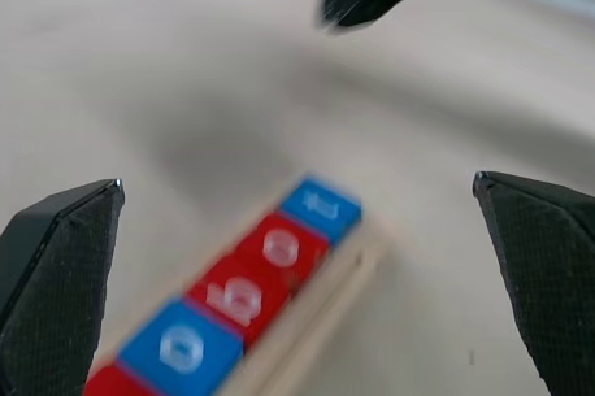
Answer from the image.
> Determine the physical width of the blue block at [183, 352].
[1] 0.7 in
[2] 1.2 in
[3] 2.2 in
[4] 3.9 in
[2]
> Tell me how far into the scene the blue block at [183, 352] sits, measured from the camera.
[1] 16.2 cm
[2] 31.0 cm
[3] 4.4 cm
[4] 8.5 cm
[1]
